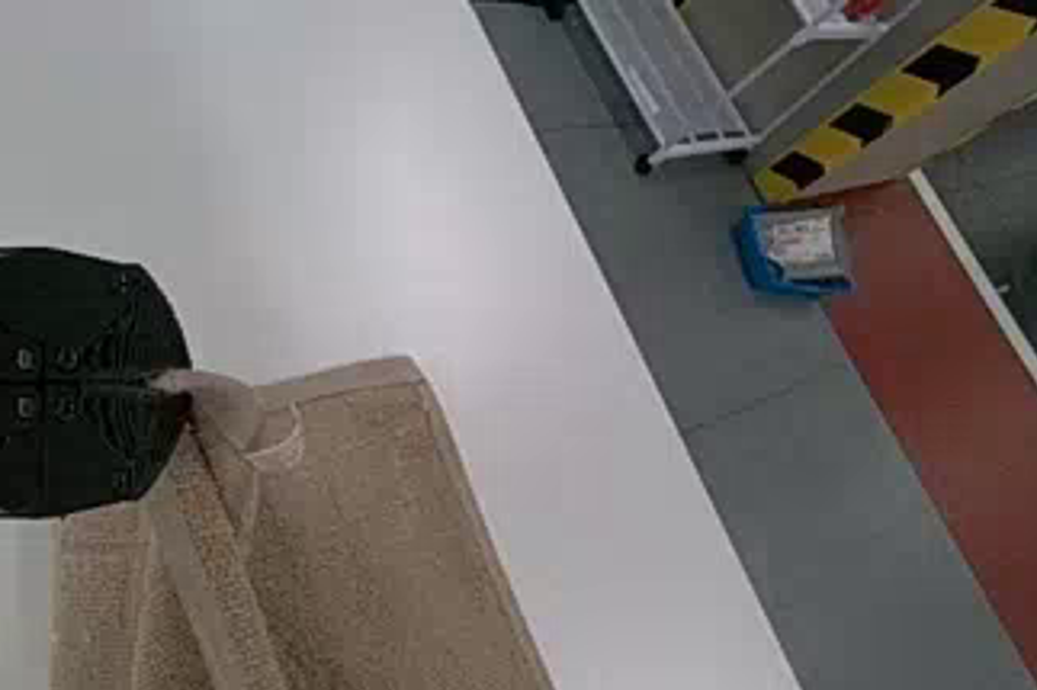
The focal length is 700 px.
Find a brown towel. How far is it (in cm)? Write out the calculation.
Location: (290, 633)
Edge pixels: (56, 564), (499, 564)
Size in pixels = 499 - 56 = 443 px
True size ~ 18.7 cm
Distance = focal length * true size / size in pixels = 700 * 18.7 / 443 = 29.5 cm
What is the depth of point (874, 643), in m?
1.504
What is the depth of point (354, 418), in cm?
32.5
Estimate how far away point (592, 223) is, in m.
1.637
